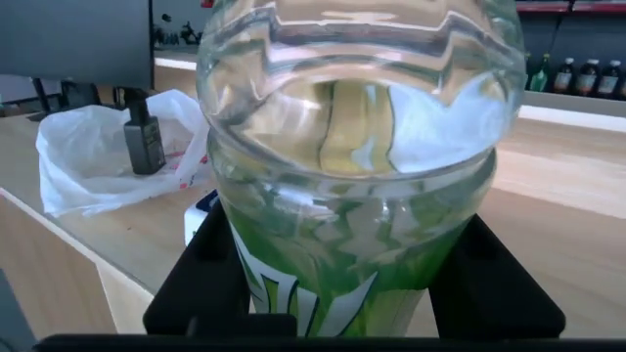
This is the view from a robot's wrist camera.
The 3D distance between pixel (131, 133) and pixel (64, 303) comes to 39 inches.
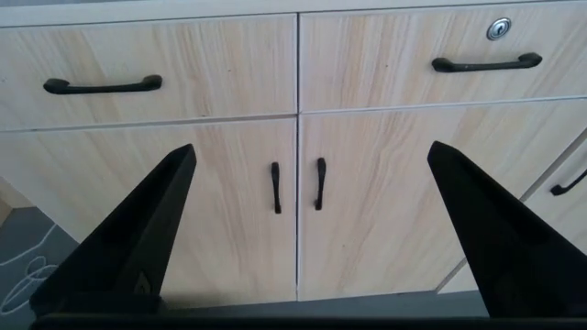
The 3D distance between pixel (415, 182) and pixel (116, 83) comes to 17 inches.
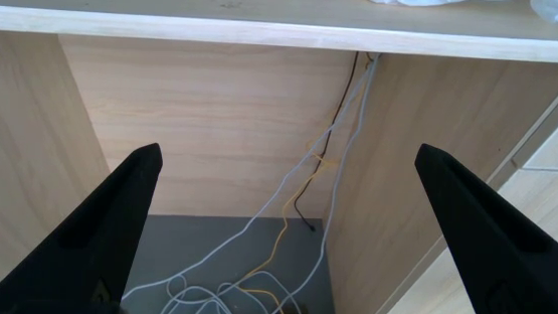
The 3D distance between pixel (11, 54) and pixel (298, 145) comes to 28 inches.
